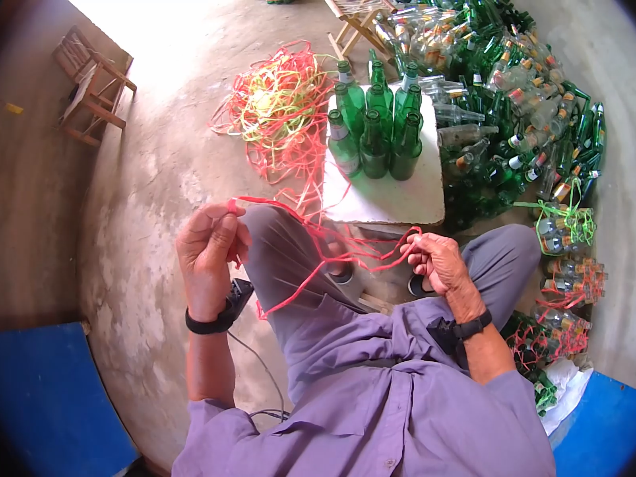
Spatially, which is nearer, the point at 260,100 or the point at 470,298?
the point at 470,298

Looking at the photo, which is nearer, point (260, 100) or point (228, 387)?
point (228, 387)

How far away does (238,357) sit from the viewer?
85.4cm

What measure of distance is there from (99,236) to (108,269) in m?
0.23

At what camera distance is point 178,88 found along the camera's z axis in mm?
1087

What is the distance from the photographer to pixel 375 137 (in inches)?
17.93

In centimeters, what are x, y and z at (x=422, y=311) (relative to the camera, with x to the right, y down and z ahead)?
(21.3, 14.9, 45.3)

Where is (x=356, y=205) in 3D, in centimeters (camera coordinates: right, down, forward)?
(9.9, -8.5, 63.2)

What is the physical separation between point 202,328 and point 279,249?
0.19 metres

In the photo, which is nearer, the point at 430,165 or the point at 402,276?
the point at 430,165

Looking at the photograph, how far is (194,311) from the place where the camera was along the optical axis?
264 mm

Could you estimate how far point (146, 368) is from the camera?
3.071 ft

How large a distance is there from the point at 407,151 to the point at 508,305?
37.0 cm

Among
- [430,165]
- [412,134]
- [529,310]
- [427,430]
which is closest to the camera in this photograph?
[427,430]

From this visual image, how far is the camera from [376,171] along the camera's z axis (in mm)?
594

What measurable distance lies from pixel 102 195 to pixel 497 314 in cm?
199.6

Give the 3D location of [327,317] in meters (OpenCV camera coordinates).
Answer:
(0.018, 0.145, 0.437)

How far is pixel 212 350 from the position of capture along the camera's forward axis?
29.5 centimetres

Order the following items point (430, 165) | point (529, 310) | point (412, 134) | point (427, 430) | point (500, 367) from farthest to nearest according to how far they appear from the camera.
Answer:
point (529, 310) > point (430, 165) > point (412, 134) > point (500, 367) > point (427, 430)

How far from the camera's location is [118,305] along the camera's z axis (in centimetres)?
99.3

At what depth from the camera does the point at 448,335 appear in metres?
0.35

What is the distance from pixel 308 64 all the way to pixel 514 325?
1.34 metres

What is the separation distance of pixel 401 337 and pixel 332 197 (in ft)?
1.30
